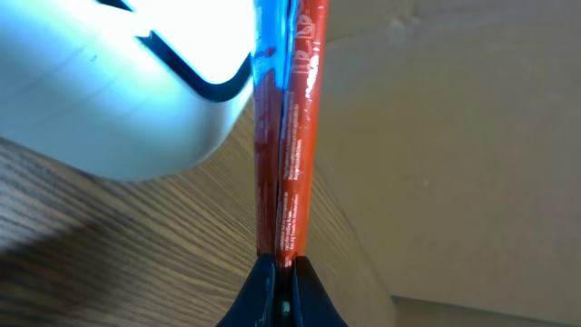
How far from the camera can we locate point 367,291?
46.8 cm

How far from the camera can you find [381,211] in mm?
381

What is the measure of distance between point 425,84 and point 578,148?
0.138m

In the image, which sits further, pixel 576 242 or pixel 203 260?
pixel 576 242

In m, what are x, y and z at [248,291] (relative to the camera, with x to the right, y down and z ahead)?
(-0.009, 0.030, 0.068)

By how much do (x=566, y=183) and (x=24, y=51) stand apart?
377 mm

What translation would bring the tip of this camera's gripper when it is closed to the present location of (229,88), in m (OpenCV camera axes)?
(-0.021, -0.062, 0.013)

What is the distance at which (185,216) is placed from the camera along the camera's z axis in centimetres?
16.9

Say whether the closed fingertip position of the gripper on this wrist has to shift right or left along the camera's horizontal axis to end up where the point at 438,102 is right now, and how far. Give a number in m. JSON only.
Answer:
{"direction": "right", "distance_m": 0.120}

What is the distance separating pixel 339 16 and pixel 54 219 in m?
0.198

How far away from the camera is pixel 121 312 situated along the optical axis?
0.437ft

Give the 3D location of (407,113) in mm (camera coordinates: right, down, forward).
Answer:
(102, -42, 251)

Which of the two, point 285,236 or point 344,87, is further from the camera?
point 344,87

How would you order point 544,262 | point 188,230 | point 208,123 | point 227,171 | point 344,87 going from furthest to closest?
point 544,262, point 344,87, point 227,171, point 188,230, point 208,123

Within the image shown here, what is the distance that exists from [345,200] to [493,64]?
228 mm

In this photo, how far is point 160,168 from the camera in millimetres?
110

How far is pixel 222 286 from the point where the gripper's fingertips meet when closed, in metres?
0.114

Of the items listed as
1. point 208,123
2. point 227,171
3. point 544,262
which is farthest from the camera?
point 544,262

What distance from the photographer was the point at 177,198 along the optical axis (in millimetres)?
165

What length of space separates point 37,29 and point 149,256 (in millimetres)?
114

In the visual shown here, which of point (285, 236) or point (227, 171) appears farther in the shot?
point (227, 171)

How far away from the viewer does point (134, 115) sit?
0.293 feet

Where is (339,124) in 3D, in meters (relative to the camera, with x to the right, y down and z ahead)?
(0.049, -0.035, 0.282)

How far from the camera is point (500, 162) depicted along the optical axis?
0.266 meters

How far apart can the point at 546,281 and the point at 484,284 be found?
8.2cm

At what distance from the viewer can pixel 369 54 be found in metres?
0.219

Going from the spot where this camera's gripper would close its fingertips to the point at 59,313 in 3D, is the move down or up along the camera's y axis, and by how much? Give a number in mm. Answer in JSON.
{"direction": "down", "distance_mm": 24}
